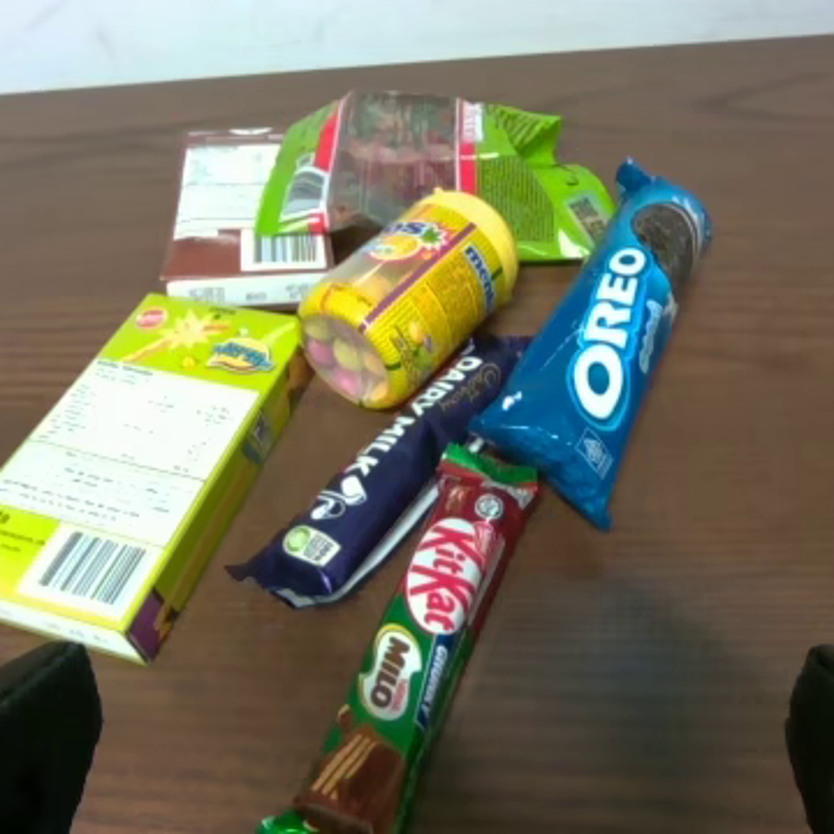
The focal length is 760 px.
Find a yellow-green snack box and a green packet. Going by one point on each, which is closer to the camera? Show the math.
Yellow-green snack box: pixel (72, 554), depth ~ 23.9 cm
Green packet: pixel (388, 147), depth ~ 39.6 cm
Depths: 23.9 < 39.6
Closer to the camera: yellow-green snack box
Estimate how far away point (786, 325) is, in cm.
33.0
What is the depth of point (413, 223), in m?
0.301
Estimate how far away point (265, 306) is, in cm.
33.6
